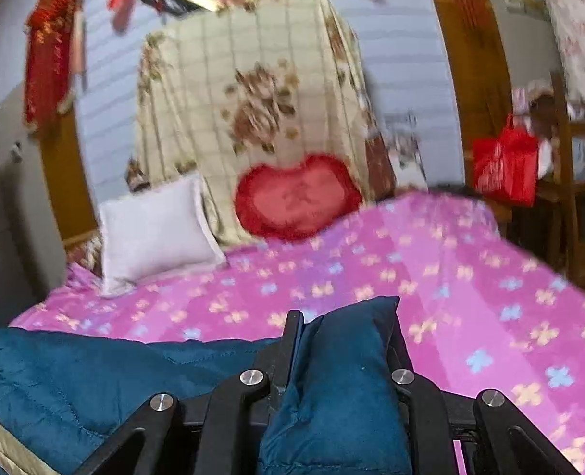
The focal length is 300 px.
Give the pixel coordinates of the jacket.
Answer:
[77,384]

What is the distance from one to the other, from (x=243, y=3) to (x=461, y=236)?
111.7cm

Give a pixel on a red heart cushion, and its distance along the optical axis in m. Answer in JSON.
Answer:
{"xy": [293, 201], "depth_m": 1.047}

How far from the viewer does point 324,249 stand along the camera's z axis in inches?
31.67

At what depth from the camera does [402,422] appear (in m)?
0.06

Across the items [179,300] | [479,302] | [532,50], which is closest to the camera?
[479,302]

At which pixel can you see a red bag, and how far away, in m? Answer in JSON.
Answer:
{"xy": [505, 168], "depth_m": 0.859}

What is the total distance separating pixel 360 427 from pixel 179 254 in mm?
891

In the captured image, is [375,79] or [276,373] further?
[375,79]

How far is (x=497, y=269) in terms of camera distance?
1.589 ft

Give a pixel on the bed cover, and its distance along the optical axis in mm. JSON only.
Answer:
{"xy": [510, 312], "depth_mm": 361}

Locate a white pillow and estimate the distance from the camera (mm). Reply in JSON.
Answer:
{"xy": [154, 230], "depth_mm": 891}

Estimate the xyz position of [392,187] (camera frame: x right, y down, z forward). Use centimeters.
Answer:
(36.4, -18.6, 103.7)

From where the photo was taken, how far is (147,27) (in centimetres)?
99.7

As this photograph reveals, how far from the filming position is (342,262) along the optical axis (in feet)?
2.26

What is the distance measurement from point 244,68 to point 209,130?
0.889 ft

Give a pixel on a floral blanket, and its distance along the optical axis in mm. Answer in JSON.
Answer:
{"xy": [245, 95], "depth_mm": 1008}

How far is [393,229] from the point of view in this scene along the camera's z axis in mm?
797

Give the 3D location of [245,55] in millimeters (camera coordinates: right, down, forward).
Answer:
(-189, -675, 949)

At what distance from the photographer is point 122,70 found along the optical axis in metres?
1.06

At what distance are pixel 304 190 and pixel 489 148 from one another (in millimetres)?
812

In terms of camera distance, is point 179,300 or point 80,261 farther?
point 80,261

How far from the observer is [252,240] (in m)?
1.06
